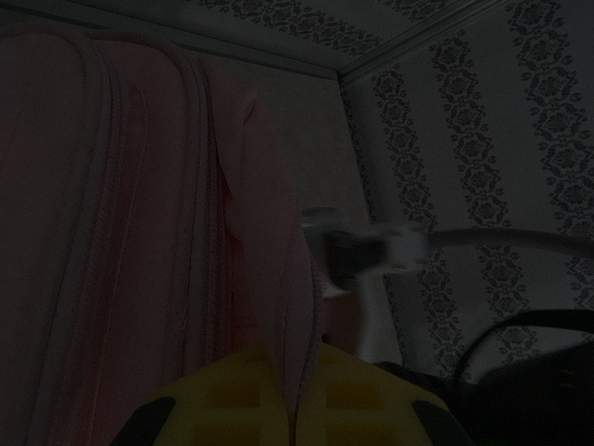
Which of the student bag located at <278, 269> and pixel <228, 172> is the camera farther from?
Pixel <228, 172>
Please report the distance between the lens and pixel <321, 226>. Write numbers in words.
Fifteen centimetres
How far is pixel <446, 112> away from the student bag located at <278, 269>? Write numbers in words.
Seventy-three centimetres
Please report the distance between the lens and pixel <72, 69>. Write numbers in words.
Twelve centimetres
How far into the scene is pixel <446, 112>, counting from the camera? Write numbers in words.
Seventy centimetres
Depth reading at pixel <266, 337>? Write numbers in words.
Eight centimetres
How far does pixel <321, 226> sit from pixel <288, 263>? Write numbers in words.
Seven centimetres
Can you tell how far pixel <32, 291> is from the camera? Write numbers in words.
Ten centimetres
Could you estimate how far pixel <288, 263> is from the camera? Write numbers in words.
Eight centimetres
